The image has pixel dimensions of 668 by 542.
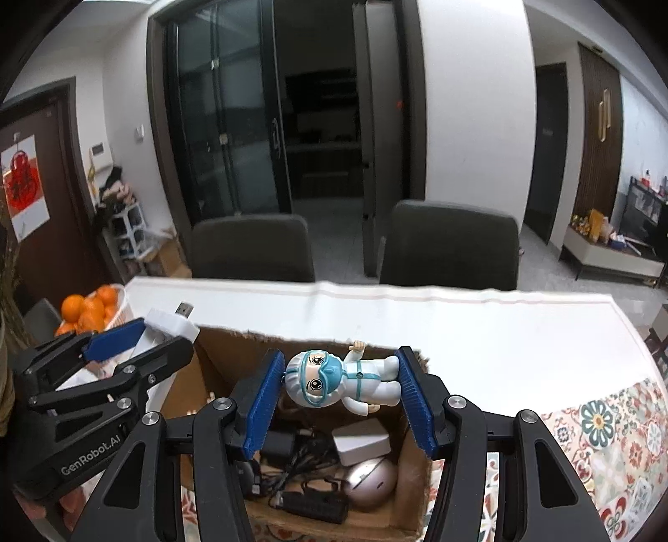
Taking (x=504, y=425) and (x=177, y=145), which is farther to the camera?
(x=177, y=145)

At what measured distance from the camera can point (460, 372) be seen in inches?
13.18

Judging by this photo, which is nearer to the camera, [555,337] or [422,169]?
[555,337]

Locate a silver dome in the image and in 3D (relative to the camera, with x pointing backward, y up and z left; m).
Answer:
(370, 479), at (-0.197, -0.186, -0.031)

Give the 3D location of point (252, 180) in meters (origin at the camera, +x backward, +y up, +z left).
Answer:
(-1.344, 0.621, 0.497)

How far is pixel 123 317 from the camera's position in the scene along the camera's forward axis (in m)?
0.40

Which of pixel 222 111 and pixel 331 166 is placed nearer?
pixel 222 111

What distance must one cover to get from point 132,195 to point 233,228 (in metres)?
1.51

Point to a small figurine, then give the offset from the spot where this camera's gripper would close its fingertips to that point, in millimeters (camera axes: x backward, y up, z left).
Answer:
[338,377], offset (30, 0, 1)

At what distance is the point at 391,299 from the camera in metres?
0.48

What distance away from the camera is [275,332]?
1.416 feet

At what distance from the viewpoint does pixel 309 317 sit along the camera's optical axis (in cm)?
46.1

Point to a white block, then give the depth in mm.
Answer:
(360, 442), 224 mm

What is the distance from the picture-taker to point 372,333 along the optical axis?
0.42m

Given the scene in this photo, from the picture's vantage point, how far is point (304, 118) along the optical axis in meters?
2.66

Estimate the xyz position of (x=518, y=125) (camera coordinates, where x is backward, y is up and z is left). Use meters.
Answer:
(-0.829, 0.785, -0.876)

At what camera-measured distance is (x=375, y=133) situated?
3.956 ft

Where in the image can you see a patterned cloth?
(617, 437)

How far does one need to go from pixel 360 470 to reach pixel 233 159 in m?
1.55

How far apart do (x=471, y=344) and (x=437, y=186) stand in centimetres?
98.1

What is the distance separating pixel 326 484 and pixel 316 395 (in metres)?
0.21
